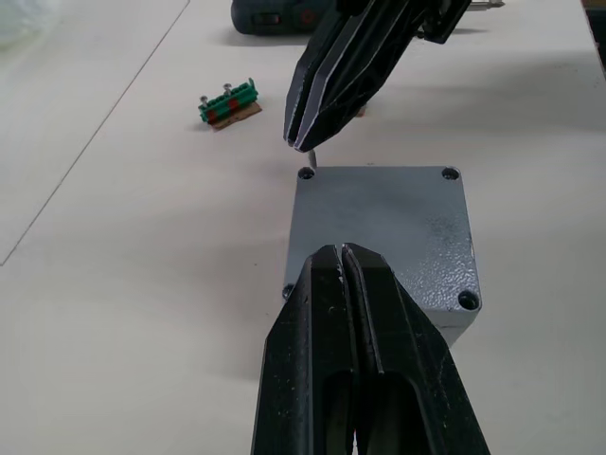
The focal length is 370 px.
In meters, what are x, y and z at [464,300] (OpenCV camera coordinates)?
(0.058, 0.026, 0.134)

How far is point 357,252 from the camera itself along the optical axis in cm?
8.5

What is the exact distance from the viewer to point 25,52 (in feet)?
1.34

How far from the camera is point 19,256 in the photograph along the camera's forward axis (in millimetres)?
256

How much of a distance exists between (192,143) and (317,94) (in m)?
0.18

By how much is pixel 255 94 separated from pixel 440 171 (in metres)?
0.19

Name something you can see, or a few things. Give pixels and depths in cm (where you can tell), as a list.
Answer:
- thin metal screw [311, 158]
- lid [387, 228]: 14.8 cm
- electric screwdriver [273, 16]: 33.0 cm
- small green-and-red block [229, 101]: 29.3 cm

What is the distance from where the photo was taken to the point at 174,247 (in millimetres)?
242

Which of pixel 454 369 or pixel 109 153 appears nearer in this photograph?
pixel 454 369

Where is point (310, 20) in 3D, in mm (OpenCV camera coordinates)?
(6, -183, 327)

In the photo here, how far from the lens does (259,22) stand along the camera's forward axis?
13.19 inches

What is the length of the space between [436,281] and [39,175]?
12.39 inches

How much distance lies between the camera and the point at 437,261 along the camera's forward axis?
0.14 m

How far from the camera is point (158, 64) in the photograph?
361 millimetres

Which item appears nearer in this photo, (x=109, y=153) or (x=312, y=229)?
(x=312, y=229)

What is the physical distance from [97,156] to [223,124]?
10.8cm

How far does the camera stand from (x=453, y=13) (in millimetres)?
141

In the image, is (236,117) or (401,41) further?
(236,117)
